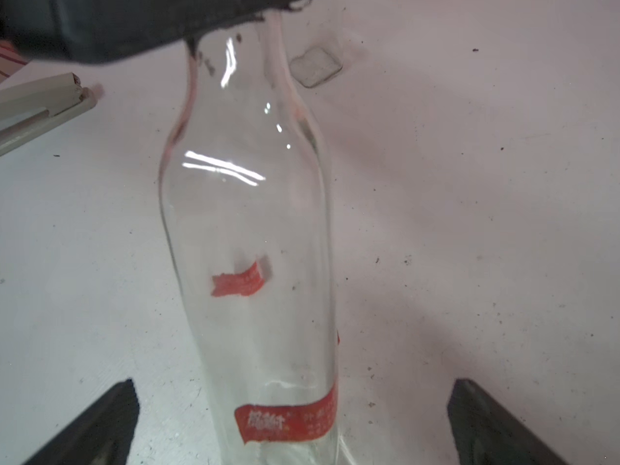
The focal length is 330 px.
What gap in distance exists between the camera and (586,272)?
9.86 inches

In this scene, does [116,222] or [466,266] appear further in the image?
[116,222]

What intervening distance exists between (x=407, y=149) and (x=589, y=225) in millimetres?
149

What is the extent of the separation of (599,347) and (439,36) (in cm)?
31.8

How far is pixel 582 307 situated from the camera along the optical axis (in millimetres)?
241

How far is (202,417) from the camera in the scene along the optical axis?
0.236m

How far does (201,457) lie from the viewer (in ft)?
0.741

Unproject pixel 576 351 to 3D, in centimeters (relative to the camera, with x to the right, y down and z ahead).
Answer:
(17.5, 7.2, 23.1)

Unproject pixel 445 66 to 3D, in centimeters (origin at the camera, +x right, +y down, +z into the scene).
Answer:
(14.5, -16.7, 35.3)

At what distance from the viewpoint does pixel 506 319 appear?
24.3 cm

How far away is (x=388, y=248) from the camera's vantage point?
0.896ft

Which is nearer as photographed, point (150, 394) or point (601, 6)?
point (150, 394)

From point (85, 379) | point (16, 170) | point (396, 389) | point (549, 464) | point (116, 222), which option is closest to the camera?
point (549, 464)

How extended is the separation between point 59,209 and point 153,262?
133mm

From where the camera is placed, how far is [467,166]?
0.979 feet

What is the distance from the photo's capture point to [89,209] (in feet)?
1.059

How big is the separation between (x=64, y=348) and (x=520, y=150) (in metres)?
0.420

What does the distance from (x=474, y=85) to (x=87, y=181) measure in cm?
41.4

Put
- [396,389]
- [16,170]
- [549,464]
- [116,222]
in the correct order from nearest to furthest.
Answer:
[549,464] → [396,389] → [116,222] → [16,170]

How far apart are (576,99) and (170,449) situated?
43.9cm

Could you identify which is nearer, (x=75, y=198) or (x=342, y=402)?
(x=342, y=402)

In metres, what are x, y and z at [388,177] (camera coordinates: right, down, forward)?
(0.070, -0.048, 0.301)

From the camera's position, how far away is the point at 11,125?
360 millimetres
